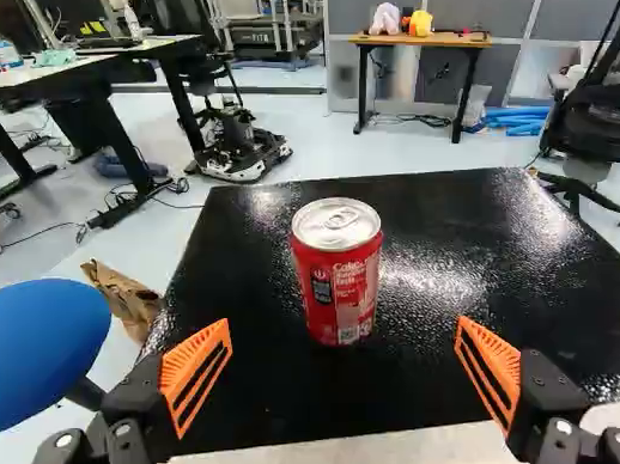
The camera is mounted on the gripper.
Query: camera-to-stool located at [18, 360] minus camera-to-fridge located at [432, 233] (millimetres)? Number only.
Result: 165
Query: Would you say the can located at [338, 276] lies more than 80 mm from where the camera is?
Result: yes
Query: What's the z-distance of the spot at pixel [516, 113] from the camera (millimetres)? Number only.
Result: 2508
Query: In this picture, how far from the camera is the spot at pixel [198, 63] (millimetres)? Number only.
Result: 2327
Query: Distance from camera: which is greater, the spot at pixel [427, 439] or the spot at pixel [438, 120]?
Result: spot at pixel [438, 120]
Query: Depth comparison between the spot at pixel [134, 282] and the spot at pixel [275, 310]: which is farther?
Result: spot at pixel [134, 282]
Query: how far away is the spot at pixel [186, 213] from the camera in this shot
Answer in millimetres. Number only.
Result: 1891
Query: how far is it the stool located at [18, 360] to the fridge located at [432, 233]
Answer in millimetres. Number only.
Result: 666
